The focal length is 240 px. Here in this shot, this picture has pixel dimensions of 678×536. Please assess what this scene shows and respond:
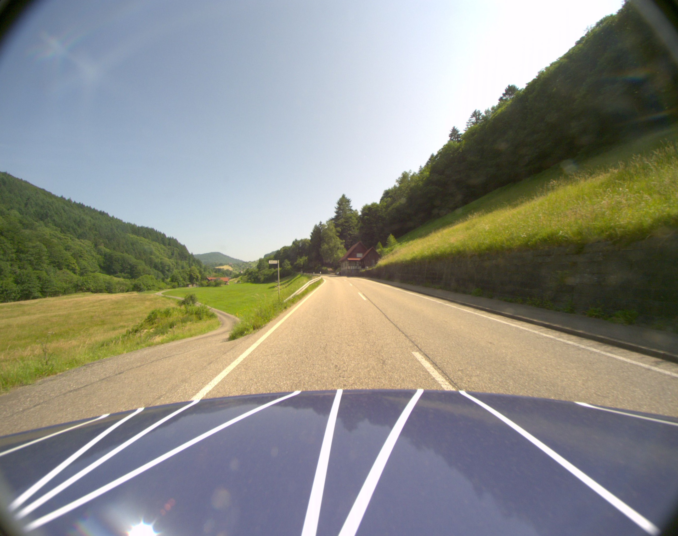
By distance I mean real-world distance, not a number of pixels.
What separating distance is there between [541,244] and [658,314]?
3.71m

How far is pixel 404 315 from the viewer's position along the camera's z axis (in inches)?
333

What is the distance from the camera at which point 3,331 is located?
36742 mm

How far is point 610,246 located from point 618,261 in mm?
451

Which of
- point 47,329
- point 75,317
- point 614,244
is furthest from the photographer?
point 75,317

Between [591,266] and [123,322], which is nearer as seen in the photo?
[591,266]

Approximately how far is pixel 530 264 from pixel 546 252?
68cm

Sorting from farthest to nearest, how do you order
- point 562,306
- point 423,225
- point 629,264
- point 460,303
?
point 423,225 > point 460,303 > point 562,306 > point 629,264

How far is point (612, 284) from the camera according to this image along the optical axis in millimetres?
5939

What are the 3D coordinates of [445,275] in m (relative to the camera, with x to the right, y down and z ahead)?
(6.76, 0.30, 15.38)

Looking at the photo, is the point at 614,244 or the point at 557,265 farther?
the point at 557,265

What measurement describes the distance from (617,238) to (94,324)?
219 feet

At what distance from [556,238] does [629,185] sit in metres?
6.57

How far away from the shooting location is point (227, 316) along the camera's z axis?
42035 millimetres

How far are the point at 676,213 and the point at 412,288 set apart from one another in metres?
13.6

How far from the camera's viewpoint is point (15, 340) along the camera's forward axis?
108 feet

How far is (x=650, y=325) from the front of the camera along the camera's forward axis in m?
5.12

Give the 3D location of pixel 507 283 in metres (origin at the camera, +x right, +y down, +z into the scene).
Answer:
(6.72, 0.53, 9.59)

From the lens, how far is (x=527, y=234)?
920 cm

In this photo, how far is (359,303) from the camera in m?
11.4

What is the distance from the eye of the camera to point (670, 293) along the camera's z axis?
193 inches

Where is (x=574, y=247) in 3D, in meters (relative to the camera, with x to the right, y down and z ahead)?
(6.99, -0.68, 7.11)

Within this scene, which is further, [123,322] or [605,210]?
[123,322]
